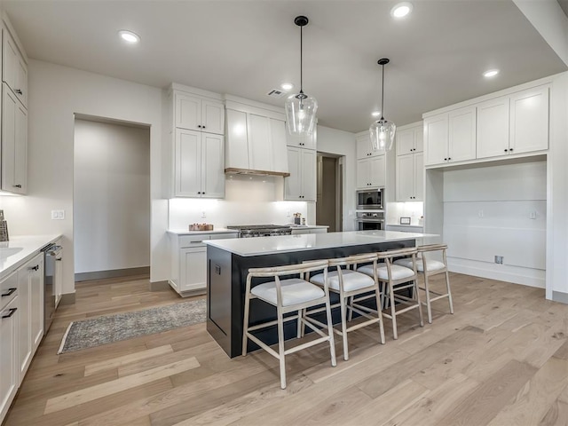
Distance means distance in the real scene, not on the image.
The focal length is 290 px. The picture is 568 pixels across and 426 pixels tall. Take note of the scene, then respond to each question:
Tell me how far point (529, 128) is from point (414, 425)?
14.1ft

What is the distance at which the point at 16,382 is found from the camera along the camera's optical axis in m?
1.73

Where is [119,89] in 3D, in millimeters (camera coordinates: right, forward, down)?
(-2299, 3982, -1729)

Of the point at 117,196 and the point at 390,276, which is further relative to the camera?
the point at 117,196

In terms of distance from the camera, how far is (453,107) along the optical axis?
4.82 m

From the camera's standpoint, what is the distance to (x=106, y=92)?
12.8 ft

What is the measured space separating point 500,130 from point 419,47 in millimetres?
2175

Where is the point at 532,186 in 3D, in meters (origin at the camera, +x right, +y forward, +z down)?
(3.86, 4.42, -0.41)

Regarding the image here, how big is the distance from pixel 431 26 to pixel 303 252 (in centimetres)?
250

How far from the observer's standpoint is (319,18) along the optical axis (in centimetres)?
265

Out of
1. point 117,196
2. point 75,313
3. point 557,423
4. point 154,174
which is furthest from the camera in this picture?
point 117,196

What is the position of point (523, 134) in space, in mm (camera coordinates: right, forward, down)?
(3375, 4023, -1108)

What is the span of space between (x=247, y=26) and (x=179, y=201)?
259cm

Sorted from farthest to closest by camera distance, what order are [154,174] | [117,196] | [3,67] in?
[117,196], [154,174], [3,67]

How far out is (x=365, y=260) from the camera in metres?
2.46

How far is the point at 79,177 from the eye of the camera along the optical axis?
4750mm

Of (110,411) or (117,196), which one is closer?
(110,411)

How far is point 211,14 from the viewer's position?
2.63 metres

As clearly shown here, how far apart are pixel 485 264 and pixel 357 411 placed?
14.8 ft

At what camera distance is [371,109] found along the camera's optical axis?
5.08 m

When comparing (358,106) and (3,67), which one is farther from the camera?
(358,106)

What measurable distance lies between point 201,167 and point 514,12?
12.7ft

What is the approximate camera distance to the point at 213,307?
2646 mm
